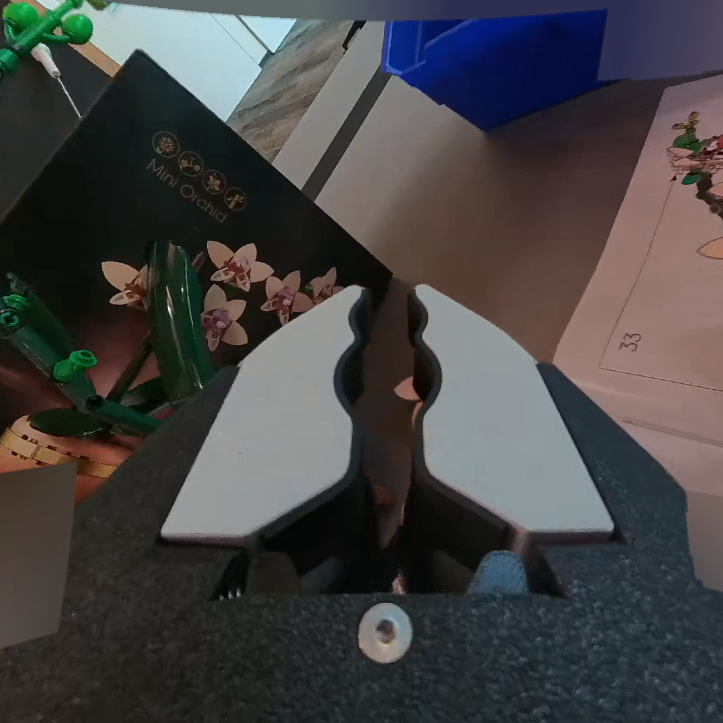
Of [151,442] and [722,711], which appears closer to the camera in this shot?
[722,711]

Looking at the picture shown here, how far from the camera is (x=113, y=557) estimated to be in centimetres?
6.6

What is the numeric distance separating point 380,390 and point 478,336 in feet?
0.587

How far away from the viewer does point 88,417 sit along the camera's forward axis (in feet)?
0.745

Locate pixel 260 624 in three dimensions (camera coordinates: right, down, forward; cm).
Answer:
(-1.1, 2.9, 5.4)

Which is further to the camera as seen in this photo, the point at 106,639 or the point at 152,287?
the point at 152,287

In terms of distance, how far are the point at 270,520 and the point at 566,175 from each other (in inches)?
10.39

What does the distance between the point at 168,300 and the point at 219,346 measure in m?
0.052

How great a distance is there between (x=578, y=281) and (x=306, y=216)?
0.158m

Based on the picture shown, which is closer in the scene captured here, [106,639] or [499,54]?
[106,639]

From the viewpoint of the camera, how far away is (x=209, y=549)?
0.218 feet

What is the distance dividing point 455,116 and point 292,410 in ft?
1.199

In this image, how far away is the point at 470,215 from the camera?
0.293 meters

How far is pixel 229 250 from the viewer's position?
244 mm

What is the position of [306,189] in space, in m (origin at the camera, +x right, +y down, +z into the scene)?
(-0.063, -0.199, 0.502)

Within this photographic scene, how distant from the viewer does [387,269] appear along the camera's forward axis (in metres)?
0.310

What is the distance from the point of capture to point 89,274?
8.31 inches

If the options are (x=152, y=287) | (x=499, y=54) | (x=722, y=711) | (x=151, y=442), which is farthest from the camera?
(x=499, y=54)

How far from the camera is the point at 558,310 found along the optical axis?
0.712 ft

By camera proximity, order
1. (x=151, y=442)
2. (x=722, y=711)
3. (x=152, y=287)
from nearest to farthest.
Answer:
(x=722, y=711)
(x=151, y=442)
(x=152, y=287)

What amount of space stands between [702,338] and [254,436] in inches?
6.98

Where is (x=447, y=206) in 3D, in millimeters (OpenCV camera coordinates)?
(63, -114, 315)

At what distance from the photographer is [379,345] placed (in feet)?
0.974
